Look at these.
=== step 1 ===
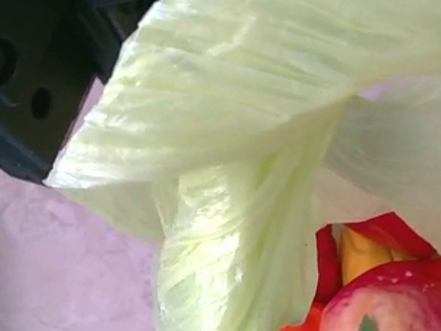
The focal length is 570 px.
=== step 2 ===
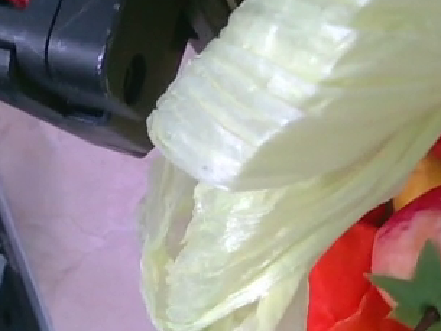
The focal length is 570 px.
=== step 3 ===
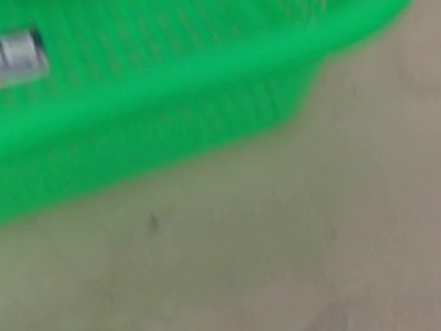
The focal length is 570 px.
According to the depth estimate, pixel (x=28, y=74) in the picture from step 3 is 30.1 centimeters from the camera.
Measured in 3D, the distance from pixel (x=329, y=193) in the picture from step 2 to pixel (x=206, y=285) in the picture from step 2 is 2.3 centimeters.
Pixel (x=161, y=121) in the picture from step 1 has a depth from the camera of 8.2 centimeters.
